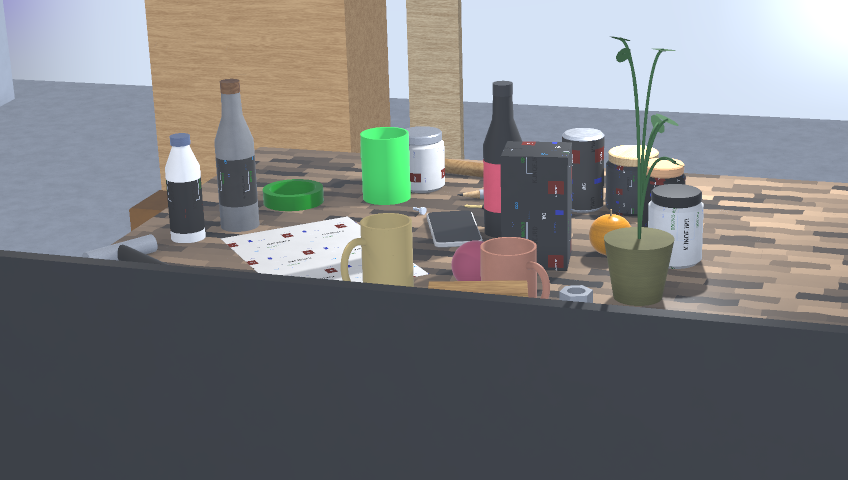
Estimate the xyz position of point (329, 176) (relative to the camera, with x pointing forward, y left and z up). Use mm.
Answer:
(2533, 163, 110)

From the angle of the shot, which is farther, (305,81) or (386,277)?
(305,81)

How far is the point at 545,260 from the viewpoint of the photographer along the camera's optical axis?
2.064 m

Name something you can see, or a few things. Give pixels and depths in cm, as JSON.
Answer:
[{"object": "nut", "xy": [577, 294], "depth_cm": 192.3}, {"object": "bottle", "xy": [184, 192], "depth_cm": 219.6}]

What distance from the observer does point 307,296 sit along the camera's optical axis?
163.5 cm

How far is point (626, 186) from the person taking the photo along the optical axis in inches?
89.13

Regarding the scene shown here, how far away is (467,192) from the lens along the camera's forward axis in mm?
2385

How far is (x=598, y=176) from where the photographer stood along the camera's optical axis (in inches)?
90.28

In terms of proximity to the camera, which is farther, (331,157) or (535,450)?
(331,157)

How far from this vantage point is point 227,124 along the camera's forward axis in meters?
2.221

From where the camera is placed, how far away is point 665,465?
1.568m

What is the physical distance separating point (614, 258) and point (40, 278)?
2.384ft

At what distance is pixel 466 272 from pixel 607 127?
4.493 metres

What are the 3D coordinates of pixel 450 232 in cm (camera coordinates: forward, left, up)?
(221.0, -4.0, 1.1)

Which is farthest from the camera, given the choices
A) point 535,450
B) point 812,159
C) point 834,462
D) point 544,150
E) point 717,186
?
point 812,159

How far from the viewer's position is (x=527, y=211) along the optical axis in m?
2.044

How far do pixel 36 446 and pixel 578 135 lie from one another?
95.1 cm

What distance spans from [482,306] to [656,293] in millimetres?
434
